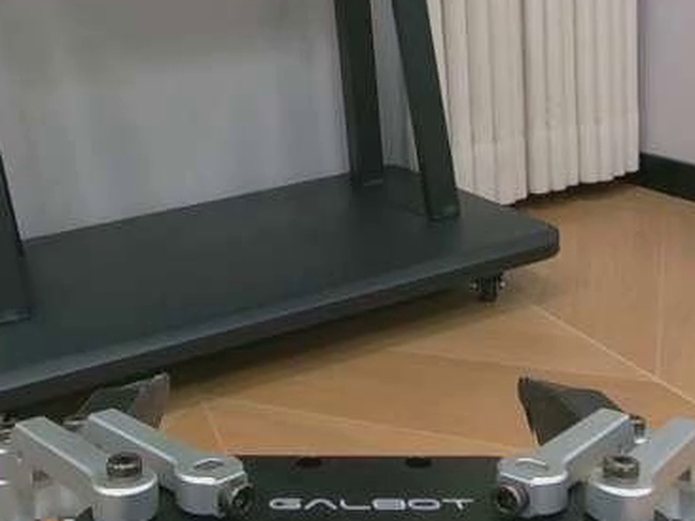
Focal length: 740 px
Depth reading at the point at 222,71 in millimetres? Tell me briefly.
It's about 1092 mm away.
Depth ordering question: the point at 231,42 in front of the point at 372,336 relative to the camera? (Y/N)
N
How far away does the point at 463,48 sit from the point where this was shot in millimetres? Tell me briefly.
I'd say 1060 mm.
